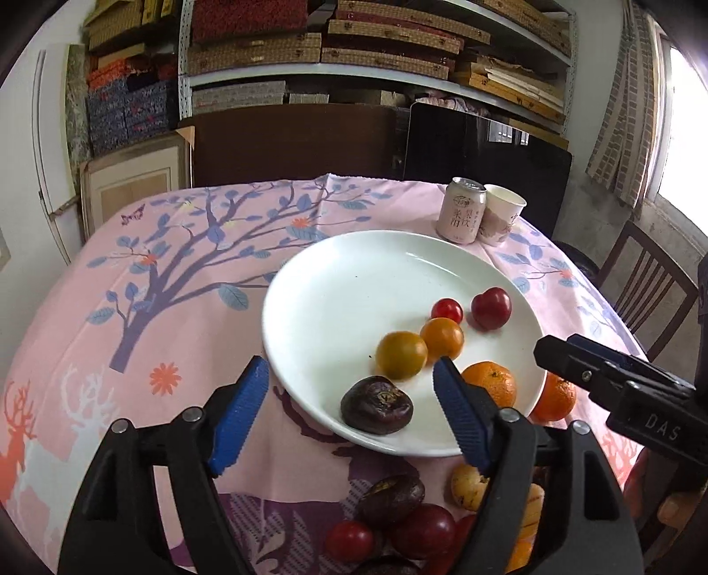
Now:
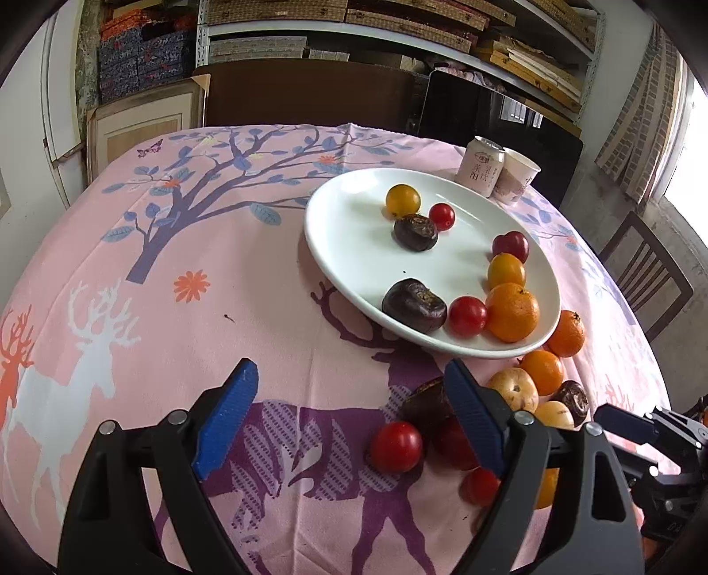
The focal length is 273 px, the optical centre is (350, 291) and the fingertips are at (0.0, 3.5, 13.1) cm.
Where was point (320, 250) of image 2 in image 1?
[272, 351]
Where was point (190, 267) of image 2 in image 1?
[163, 359]
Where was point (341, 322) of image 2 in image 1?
[303, 417]
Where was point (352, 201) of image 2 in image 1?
[315, 281]
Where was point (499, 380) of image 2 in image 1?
[463, 473]
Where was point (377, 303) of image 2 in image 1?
[336, 404]
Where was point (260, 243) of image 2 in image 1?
[228, 331]
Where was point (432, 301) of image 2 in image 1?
[395, 401]
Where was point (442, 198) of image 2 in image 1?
[416, 258]
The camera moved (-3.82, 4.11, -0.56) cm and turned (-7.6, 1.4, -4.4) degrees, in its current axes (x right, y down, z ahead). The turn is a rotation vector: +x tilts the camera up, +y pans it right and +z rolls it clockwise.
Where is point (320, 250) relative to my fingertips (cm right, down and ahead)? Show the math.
In image 1: (272, 351)
Lens distortion: small
With the camera's turn undone = (272, 351) rotated by (7.6, -1.4, 4.4) degrees = (263, 308)
Disparity in y = 308 - 250 = 58 px
Pixels from centre = 308 - 291 = 17 px
Depth = (focal length * move down - pixels from centre * move ahead) / disparity = (273 * 4.11 - 17 * (-0.56)) / 58 = (1122.03 - (-9.52)) / 58 = 1131.55 / 58 = 19.5 cm
Right of the camera = (x - centre x) * depth / focal length = (320 - 350) * 19.5 / 273 = -2.1 cm
Down from the camera = (y - centre y) * depth / focal length = (250 - 291) * 19.5 / 273 = -2.9 cm
From the fingertips = (right, down, depth) - fingertips = (-2.1, -2.9, 19.5) - (0.0, 3.5, 13.1) = (-2.1, -6.4, 6.4) cm
Would closing now pinch that exact spot? no
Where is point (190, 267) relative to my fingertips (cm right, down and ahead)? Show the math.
In image 1: (163, 359)
Lens distortion: too large to triangulate
Depth by eye ~ 20.3 cm
Right of the camera ~ -13.7 cm
Down from the camera ~ -2.0 cm
From the fingertips = (right, down, depth) - fingertips = (-13.7, -2.0, 20.3) - (0.0, 3.5, 13.1) = (-13.7, -5.5, 7.2) cm
Would closing now pinch that exact spot? no
